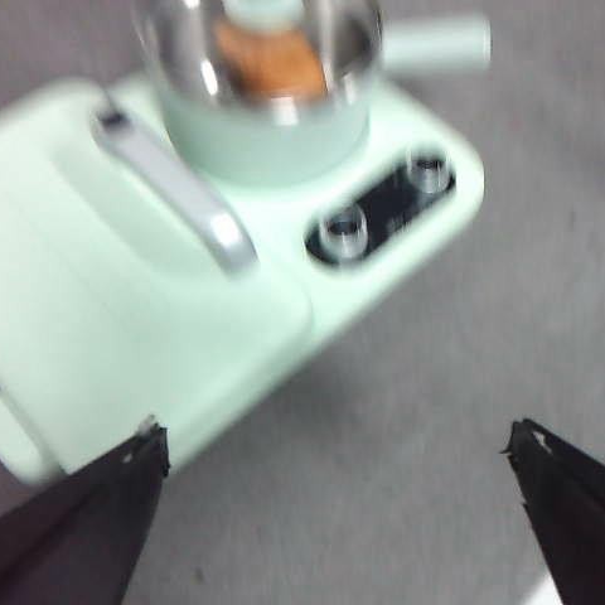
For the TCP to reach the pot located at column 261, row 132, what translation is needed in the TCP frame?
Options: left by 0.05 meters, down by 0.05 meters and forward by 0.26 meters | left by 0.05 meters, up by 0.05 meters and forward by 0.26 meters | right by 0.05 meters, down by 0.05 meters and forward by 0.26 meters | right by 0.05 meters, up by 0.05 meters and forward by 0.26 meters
left by 0.05 meters, up by 0.05 meters and forward by 0.26 meters
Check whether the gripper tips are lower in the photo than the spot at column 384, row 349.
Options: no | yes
yes
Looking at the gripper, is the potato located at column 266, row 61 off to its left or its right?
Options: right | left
left
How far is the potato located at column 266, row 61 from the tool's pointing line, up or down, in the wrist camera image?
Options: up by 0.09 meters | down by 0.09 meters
up by 0.09 meters
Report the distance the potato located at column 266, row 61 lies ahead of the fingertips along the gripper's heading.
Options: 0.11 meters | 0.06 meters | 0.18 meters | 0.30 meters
0.30 meters
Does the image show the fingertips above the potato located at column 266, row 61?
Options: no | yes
no
